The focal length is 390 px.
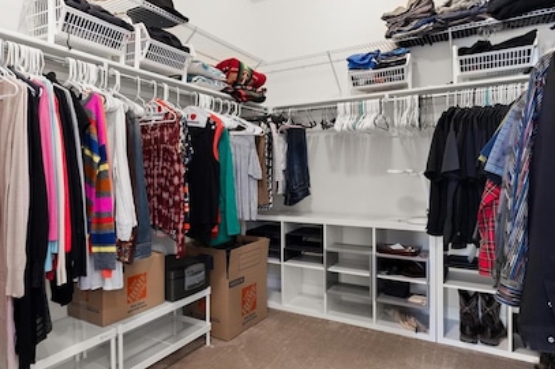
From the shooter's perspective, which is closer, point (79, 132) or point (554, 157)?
point (554, 157)

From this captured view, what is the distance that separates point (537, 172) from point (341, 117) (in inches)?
81.4

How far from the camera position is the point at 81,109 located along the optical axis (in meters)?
1.53

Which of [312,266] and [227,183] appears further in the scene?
[312,266]

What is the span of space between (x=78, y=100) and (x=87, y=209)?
47 centimetres

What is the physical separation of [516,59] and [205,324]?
2.60 metres

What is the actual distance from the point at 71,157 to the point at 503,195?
5.28ft

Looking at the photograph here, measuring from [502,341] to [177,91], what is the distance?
2.67 m

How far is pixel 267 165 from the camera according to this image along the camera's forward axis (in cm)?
306

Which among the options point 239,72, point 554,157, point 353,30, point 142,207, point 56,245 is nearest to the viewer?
point 554,157

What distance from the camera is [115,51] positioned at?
6.54 ft

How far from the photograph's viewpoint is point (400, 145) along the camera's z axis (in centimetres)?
334

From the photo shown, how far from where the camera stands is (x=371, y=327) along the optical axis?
2.99 meters

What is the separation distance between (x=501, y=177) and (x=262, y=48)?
2.76 metres

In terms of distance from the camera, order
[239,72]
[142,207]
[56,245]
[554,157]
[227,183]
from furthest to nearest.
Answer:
[239,72]
[227,183]
[142,207]
[56,245]
[554,157]

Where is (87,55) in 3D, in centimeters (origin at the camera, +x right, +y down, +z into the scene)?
(-93, -63, 178)

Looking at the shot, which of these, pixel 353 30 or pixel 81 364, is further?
pixel 353 30

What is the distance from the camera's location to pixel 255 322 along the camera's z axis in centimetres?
295

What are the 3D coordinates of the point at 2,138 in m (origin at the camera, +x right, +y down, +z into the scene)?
(-1.02, -0.17, 1.31)

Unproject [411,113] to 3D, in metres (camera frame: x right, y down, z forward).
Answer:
(0.94, -0.52, 3.02)

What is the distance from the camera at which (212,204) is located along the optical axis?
7.44 ft

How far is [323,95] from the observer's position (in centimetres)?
365

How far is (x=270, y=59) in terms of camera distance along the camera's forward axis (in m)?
3.85
